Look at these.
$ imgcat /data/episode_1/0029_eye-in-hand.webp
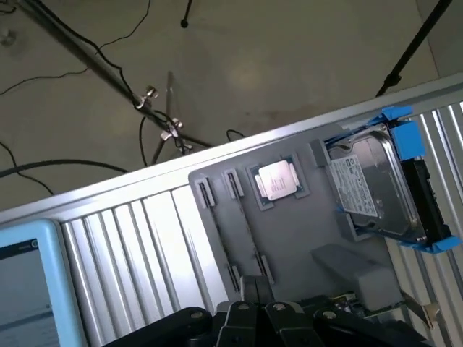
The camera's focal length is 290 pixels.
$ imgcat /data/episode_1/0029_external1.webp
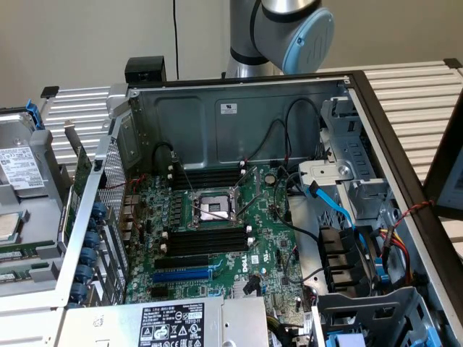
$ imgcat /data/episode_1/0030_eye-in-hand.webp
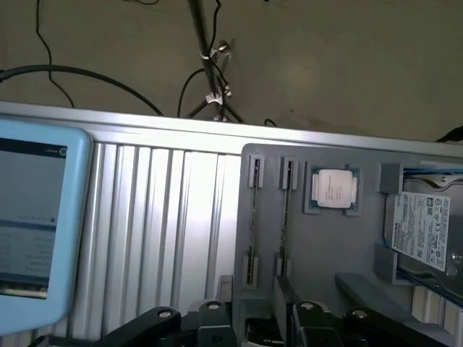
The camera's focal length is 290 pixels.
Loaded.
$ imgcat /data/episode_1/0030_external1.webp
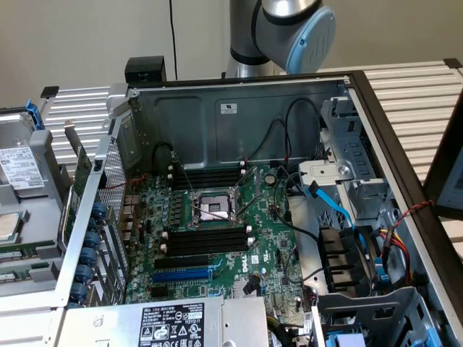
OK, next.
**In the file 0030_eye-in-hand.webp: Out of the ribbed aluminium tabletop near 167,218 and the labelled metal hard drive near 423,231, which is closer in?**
the labelled metal hard drive

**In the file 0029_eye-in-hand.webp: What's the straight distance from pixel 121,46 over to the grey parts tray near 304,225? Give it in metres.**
1.23 m

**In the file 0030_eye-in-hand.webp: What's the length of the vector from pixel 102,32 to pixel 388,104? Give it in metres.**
1.24 m

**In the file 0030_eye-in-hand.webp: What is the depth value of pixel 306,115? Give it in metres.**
1.19 m

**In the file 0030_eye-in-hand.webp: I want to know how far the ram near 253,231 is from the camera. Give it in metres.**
0.32 m

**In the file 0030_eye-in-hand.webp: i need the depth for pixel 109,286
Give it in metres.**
0.33 m

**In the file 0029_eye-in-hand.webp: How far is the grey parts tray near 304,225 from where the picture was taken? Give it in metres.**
0.36 m

